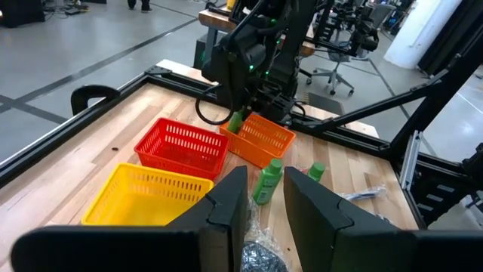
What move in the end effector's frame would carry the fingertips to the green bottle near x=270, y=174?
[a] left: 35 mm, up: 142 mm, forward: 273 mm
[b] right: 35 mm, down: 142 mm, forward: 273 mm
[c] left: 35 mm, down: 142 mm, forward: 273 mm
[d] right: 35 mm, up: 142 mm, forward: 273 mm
b
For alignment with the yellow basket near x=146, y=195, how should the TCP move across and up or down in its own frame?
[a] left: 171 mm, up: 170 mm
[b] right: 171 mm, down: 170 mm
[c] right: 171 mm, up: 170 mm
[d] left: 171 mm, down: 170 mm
d
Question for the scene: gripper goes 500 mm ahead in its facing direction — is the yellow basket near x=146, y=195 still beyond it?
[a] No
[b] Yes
a
